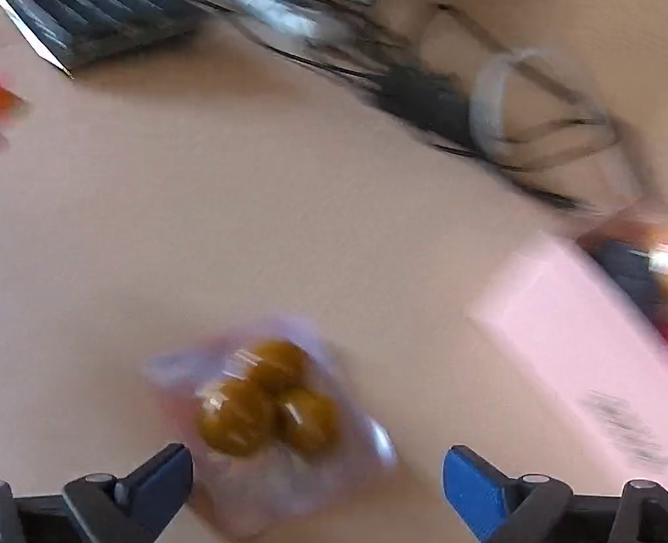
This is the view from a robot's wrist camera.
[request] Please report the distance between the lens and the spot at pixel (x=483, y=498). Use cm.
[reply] Looks like 10.0 cm.
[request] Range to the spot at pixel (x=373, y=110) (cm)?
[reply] About 40.8 cm.
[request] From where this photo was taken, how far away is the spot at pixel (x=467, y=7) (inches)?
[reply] Its depth is about 16.7 in.
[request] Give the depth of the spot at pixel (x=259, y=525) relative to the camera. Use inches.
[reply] 5.9 in.
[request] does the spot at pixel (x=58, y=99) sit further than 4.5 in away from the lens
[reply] yes
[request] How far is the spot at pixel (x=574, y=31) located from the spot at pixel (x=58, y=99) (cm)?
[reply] Close to 41.7 cm.
